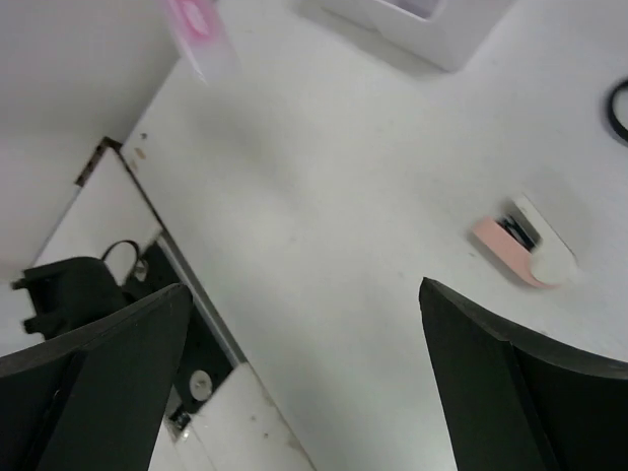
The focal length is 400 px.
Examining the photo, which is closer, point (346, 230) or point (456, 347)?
point (456, 347)

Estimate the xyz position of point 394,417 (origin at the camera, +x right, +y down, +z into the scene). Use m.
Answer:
(0.061, 0.140, 0.304)

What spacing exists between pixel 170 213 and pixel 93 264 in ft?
0.461

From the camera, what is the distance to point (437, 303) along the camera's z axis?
127mm

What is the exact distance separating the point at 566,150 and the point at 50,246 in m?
0.698

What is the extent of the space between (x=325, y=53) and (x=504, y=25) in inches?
6.65

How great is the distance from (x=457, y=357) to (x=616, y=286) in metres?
0.202

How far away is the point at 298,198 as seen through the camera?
39.1 cm

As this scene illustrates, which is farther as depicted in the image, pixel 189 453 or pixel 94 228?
pixel 94 228

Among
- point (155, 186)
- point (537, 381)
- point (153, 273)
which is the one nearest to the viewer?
point (537, 381)

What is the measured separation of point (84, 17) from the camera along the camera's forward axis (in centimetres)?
48.4

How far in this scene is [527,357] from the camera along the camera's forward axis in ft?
0.249

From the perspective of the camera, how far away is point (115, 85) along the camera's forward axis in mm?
556

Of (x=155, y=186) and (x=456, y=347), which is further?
(x=155, y=186)

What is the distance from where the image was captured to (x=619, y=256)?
9.73 inches

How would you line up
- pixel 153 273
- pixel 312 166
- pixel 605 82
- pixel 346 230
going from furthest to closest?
pixel 153 273, pixel 312 166, pixel 346 230, pixel 605 82

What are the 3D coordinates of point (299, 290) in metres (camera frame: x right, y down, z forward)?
(-0.013, 0.051, 0.371)

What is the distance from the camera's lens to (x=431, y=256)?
31.1 centimetres

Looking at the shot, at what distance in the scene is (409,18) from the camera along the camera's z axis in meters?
0.288

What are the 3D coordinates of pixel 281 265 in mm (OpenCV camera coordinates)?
(-31, 29, 388)

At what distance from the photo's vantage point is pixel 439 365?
0.126 meters

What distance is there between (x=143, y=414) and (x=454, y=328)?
0.090 meters

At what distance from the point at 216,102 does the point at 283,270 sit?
23.4 cm
